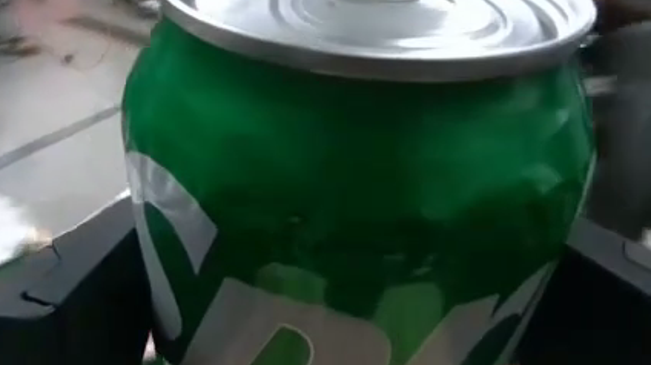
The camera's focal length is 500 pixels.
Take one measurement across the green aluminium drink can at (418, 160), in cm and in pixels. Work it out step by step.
True span ≈ 6.1 cm
Endpoints: (126, 160), (593, 160)
Span in the image = 593 - 126 = 467 px
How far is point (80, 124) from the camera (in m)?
2.946
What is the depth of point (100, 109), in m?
3.221
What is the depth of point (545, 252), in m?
0.062
